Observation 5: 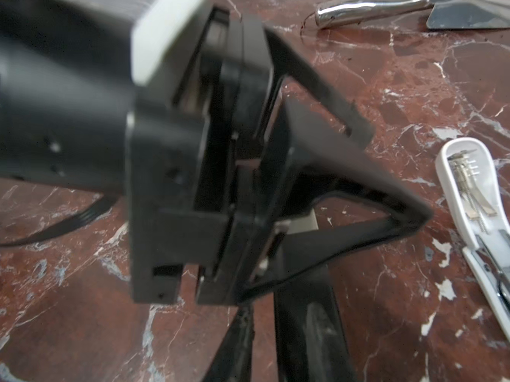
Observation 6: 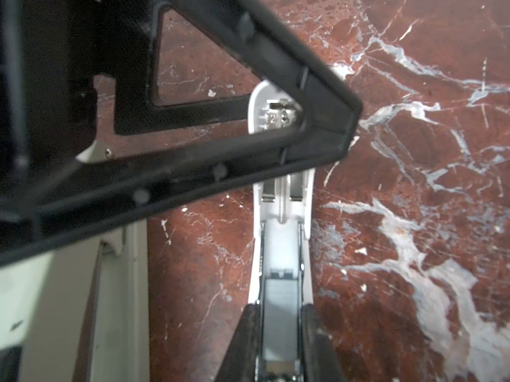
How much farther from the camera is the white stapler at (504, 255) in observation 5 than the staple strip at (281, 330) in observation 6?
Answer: 2.0 in.
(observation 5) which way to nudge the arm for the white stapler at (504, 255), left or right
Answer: Right.
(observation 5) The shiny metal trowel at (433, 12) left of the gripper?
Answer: No.
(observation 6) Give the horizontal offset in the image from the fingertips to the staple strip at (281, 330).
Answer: 0.1 in to the right.
